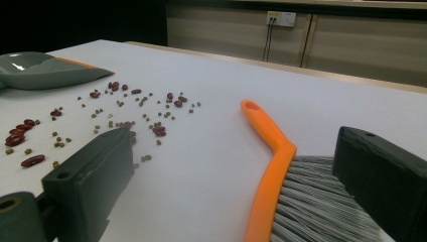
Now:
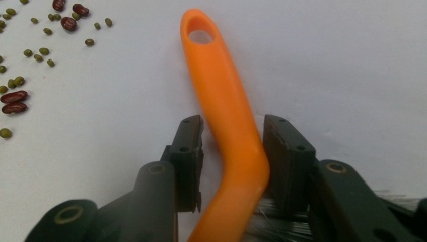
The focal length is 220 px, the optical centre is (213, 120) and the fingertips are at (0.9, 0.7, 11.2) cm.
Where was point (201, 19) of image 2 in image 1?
[252, 101]
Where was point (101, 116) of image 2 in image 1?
[205, 138]
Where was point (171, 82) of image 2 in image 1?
[239, 126]
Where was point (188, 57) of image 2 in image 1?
[248, 115]
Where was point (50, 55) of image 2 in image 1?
[171, 115]
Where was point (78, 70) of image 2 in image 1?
[188, 121]
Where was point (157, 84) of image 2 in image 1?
[231, 127]
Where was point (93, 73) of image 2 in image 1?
[196, 122]
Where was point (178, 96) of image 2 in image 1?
[244, 131]
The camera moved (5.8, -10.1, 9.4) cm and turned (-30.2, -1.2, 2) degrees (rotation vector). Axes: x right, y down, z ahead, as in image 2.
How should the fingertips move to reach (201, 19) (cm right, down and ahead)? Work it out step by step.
Match in image 1: (252, 101)
Lens distortion: small
With the camera's turn undone = (252, 101) rotated by (30.2, 1.2, -2) degrees = (263, -37)
Disparity in x = 263 - 201 = 62 px
Pixels from centre = 263 - 213 = 50 px
Depth = (focal length * move right - pixels from centre * move ahead) / disparity = (220 * 5.8 - 50 * 9.4) / 62 = (1276 - 470) / 62 = 806 / 62 = 13.0 cm
Right of the camera = (x - centre x) * depth / focal length = (201 - 213) * 13.0 / 220 = -0.7 cm
Down from the camera = (y - centre y) * depth / focal length = (19 - 120) * 13.0 / 220 = -6.0 cm
Offset = (right, down, depth) - fingertips = (-0.7, -6.0, 13.0) - (0.9, 0.7, 11.2) = (-1.6, -6.7, 1.8) cm
Between the fingers? no
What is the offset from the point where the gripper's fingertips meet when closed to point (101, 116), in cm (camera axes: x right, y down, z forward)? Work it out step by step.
Match in image 1: (205, 138)
Lens distortion: small
With the camera's turn undone = (205, 138) rotated by (30.2, 1.2, -2) degrees = (208, 15)
Disparity in x = 208 - 101 = 107 px
Pixels from centre = 208 - 213 = -5 px
Depth = (focal length * move right - pixels from centre * move ahead) / disparity = (220 * 5.8 - (-5) * 9.4) / 107 = (1276 - (-47)) / 107 = 1323 / 107 = 12.4 cm
Right of the camera = (x - centre x) * depth / focal length = (101 - 213) * 12.4 / 220 = -6.3 cm
Down from the camera = (y - centre y) * depth / focal length = (116 - 120) * 12.4 / 220 = -0.2 cm
Offset = (right, down, depth) - fingertips = (-6.3, -0.2, 12.4) - (0.9, 0.7, 11.2) = (-7.2, -0.9, 1.2) cm
Between the fingers? no
